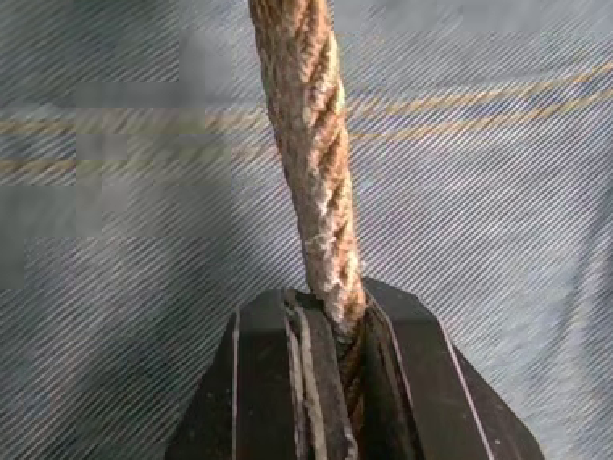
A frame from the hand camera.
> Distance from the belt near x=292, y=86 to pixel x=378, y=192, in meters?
Roughly 0.049 meters.
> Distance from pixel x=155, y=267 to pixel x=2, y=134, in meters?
Roughly 0.033 meters.
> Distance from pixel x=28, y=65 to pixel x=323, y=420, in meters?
Roughly 0.081 meters.
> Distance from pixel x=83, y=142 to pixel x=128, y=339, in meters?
Roughly 0.034 meters.
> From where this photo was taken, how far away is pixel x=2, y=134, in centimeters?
Its depth is about 10.3 centimeters.
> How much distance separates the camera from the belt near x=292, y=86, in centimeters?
Approximately 8.3 centimeters.
